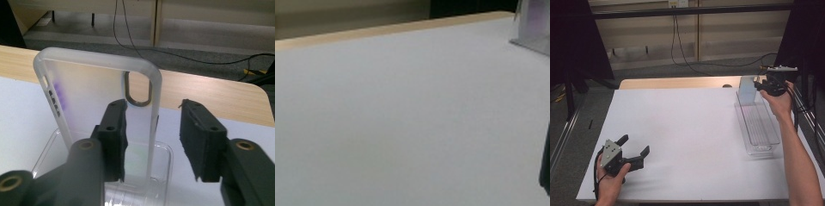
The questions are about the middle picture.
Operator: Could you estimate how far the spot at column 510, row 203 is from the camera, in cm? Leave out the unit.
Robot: 21.0
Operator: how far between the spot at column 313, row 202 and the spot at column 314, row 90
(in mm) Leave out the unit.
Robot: 148
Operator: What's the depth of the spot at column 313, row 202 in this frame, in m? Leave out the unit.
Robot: 0.185
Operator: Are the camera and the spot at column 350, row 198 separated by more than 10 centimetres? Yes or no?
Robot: Yes
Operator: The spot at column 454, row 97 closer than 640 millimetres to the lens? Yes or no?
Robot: Yes
